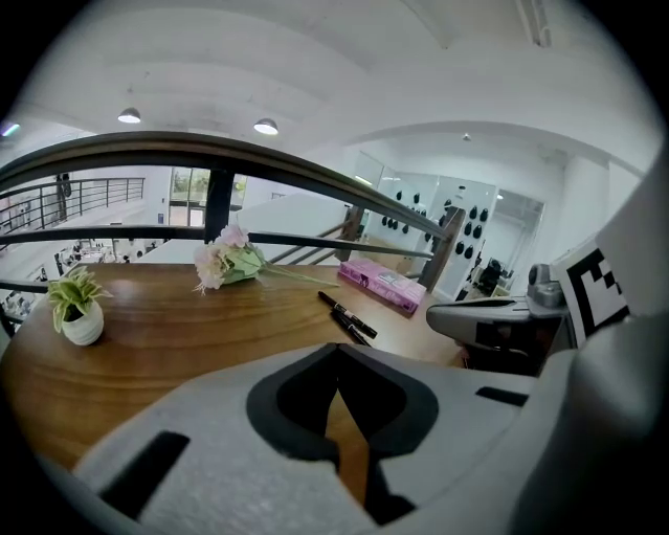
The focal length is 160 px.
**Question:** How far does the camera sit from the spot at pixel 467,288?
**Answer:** approximately 272 centimeters

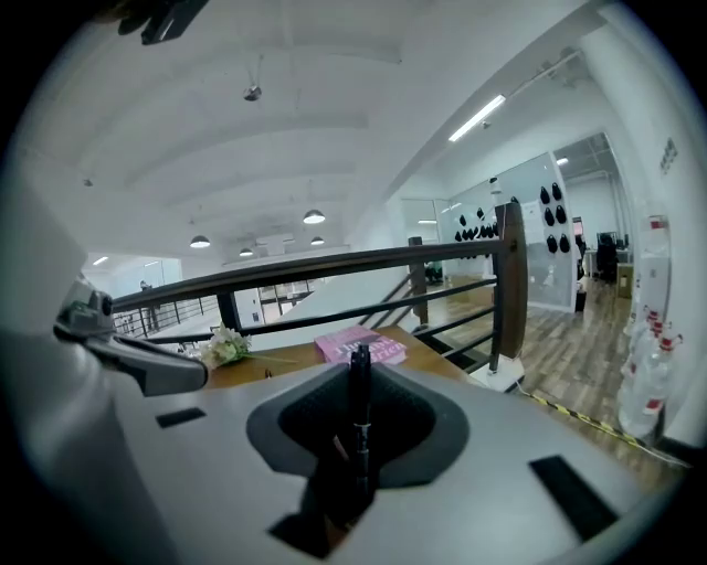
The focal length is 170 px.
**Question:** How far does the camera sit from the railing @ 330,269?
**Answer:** approximately 60 centimeters

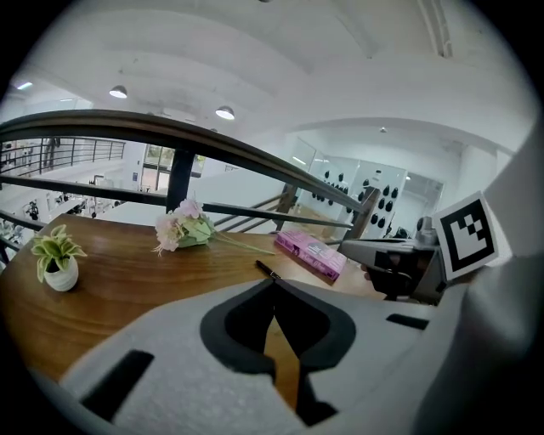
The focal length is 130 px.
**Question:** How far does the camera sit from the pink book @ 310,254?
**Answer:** approximately 38 centimeters

